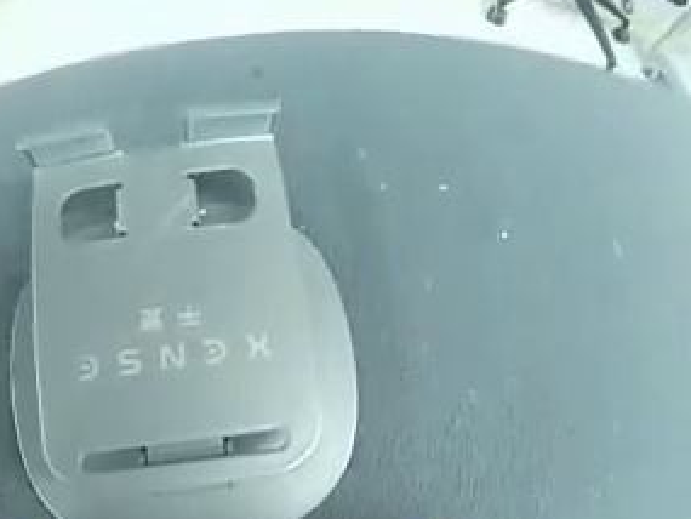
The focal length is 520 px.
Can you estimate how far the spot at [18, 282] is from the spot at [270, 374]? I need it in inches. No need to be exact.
approximately 3 in
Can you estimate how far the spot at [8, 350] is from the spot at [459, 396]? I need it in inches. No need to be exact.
approximately 5 in
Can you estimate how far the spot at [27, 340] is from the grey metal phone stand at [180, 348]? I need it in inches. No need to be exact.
approximately 2 in
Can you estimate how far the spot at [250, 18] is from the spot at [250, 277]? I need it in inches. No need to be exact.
approximately 50 in
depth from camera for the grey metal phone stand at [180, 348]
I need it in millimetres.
approximately 100 mm
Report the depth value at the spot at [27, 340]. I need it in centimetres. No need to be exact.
approximately 11 cm
